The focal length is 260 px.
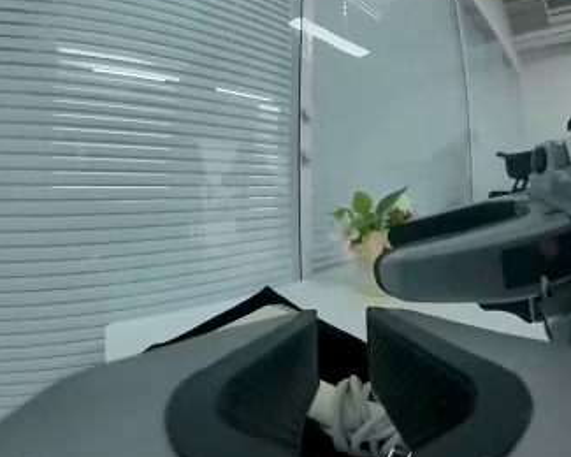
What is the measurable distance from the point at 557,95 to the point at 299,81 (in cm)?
344.0

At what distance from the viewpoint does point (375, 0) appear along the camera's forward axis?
0.65m

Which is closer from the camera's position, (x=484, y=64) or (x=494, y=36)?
(x=484, y=64)

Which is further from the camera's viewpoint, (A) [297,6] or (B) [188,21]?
(A) [297,6]

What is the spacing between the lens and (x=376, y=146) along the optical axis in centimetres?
71.7

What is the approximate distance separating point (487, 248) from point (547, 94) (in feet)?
12.11

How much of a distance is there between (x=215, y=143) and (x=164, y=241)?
20.3 centimetres

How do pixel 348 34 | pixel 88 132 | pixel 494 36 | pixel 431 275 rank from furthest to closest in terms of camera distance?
pixel 494 36, pixel 348 34, pixel 88 132, pixel 431 275

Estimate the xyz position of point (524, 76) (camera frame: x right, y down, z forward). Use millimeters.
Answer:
(2848, -1737, 2035)

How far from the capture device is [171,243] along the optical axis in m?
0.48

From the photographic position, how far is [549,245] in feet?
0.27

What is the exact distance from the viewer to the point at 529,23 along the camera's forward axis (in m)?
1.65

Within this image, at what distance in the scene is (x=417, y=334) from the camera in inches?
3.32

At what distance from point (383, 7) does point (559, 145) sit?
3.046 feet

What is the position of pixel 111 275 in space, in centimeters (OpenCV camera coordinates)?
(-28.9, 8.5, 42.4)

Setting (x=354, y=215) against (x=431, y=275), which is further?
(x=354, y=215)

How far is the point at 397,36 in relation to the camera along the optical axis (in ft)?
2.39

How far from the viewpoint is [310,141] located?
0.56 m

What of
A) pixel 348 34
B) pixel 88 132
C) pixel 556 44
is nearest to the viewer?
pixel 88 132

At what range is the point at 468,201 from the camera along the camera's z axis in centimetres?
114.6

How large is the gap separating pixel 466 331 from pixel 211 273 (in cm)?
49.5

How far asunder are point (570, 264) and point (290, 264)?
0.56 m

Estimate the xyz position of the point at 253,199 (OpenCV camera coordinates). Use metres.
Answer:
(-0.066, -0.059, 0.553)
